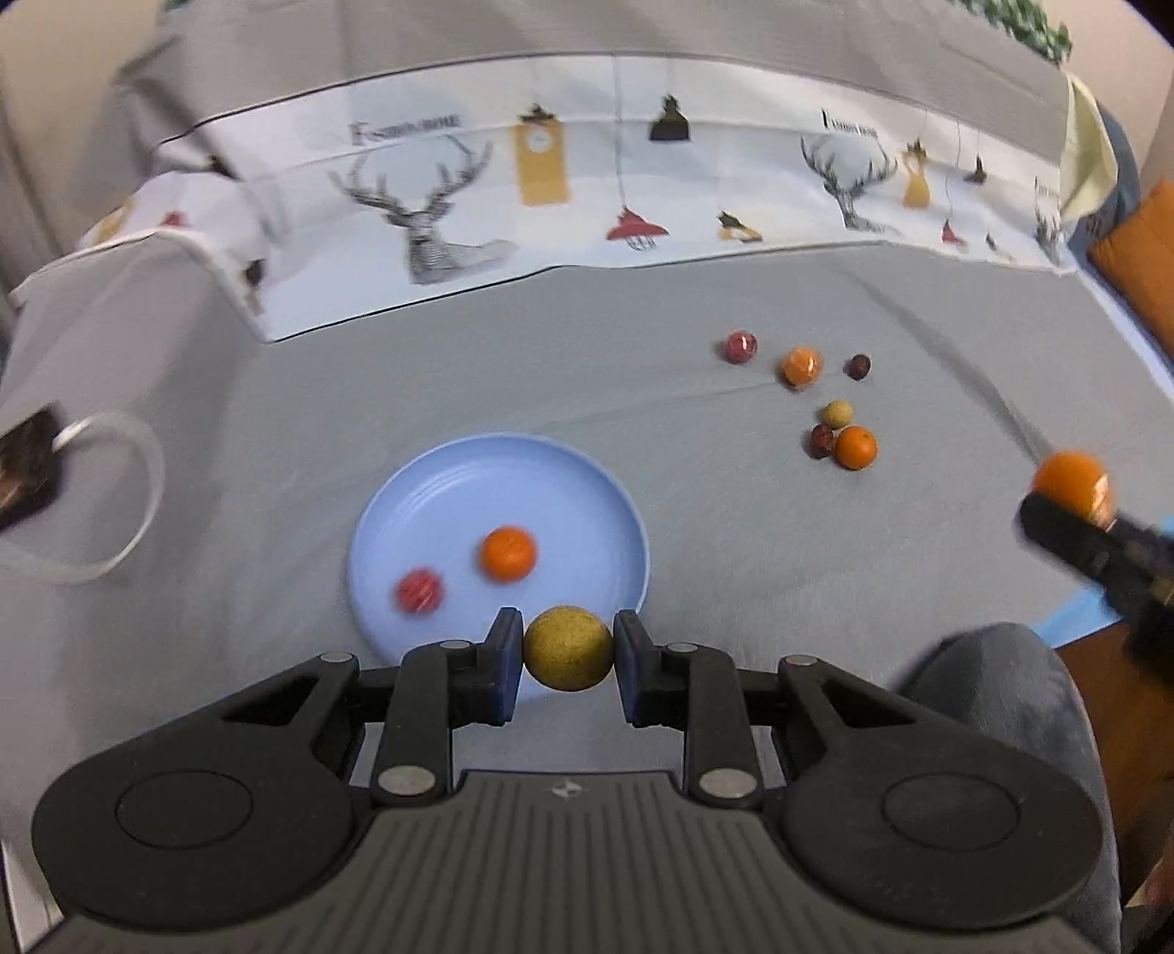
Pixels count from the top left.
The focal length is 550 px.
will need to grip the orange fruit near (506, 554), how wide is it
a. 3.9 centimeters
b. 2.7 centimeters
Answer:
a
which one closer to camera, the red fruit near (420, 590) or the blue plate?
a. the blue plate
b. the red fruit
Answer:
b
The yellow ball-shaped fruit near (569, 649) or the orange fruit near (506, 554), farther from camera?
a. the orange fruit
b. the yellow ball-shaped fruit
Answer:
a
